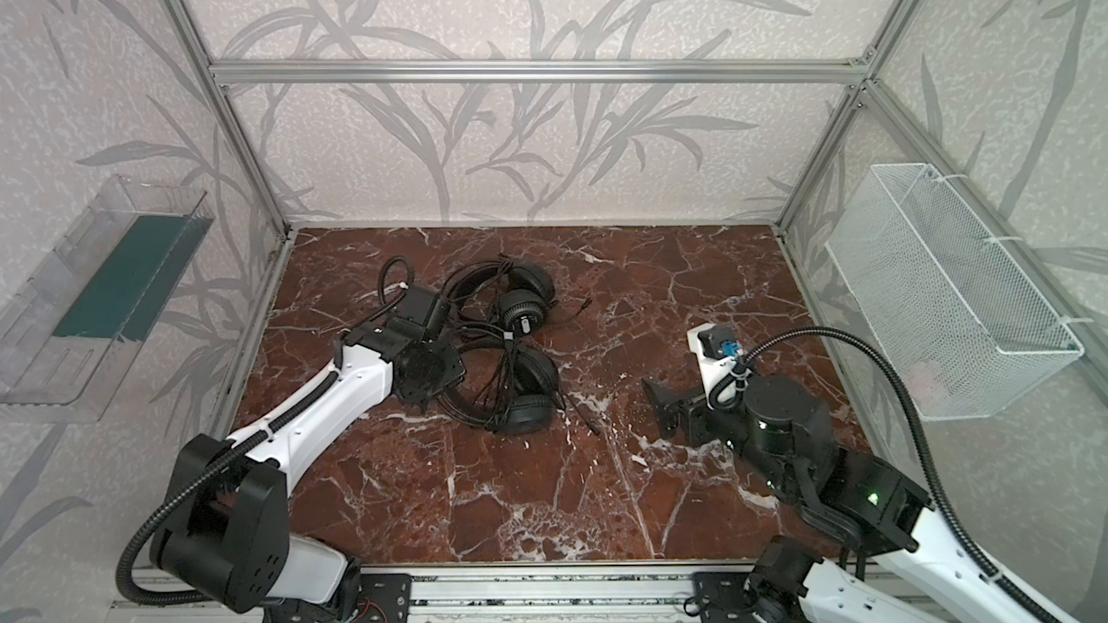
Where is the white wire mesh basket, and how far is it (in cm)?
(968, 326), 64.1 cm
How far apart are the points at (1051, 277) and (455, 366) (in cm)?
78.1
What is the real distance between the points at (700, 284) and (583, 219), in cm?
31.3
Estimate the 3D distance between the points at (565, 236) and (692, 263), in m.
0.286
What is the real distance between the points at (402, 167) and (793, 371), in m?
0.890
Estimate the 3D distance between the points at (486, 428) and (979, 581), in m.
0.603
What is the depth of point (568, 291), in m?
1.120
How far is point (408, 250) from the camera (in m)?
1.200
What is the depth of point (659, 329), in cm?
105.8
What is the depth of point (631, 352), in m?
1.031
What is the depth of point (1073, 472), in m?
0.643
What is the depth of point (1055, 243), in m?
0.666
